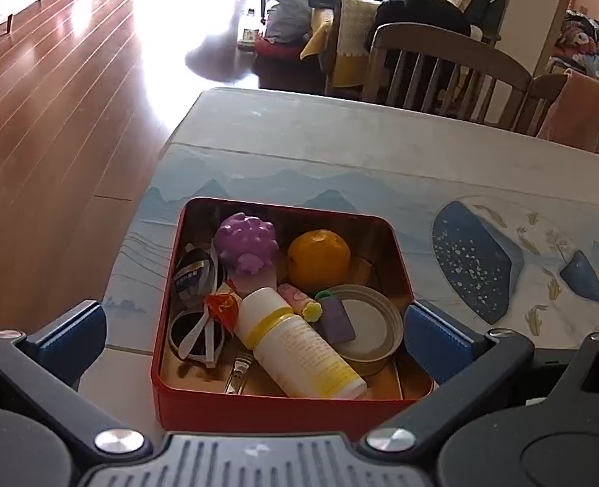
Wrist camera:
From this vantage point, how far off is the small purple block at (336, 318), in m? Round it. 0.34
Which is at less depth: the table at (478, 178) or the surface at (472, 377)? surface at (472, 377)
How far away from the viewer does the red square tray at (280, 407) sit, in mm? 264
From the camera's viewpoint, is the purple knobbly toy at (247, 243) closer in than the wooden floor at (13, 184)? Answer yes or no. Yes.
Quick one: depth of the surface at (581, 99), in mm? 1056
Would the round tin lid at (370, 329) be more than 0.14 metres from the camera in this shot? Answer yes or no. Yes.
